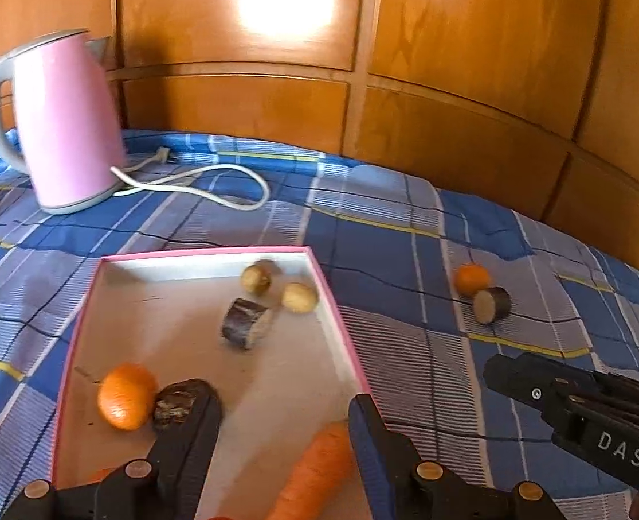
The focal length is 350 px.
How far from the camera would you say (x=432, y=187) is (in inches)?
19.73

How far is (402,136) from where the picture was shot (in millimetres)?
517

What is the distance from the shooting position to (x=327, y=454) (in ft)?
0.539

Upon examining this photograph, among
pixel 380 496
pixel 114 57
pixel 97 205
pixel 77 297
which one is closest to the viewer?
pixel 380 496

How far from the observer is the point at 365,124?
20.23 inches

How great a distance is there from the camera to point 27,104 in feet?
0.929

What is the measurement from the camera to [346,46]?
44.2cm

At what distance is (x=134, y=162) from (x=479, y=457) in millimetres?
561

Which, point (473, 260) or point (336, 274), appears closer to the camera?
point (336, 274)

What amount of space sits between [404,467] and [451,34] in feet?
1.758

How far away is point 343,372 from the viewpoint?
233 millimetres

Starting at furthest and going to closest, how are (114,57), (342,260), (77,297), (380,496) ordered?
1. (114,57)
2. (342,260)
3. (77,297)
4. (380,496)

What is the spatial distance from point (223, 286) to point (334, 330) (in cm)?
10.5

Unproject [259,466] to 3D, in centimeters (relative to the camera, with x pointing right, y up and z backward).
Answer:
(-3.3, -11.9, -17.7)

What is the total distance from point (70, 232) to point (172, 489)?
39.1 centimetres

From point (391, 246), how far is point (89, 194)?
1.250 feet

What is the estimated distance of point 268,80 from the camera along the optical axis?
0.479 metres

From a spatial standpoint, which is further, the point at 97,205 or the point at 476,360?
the point at 97,205

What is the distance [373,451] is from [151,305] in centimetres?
23.7

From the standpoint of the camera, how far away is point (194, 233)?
14.21 inches

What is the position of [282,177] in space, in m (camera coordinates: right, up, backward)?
(-0.050, 0.118, -0.488)

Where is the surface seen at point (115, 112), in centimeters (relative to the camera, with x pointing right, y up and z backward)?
(-26.6, 21.0, -39.0)

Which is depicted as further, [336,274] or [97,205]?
[97,205]
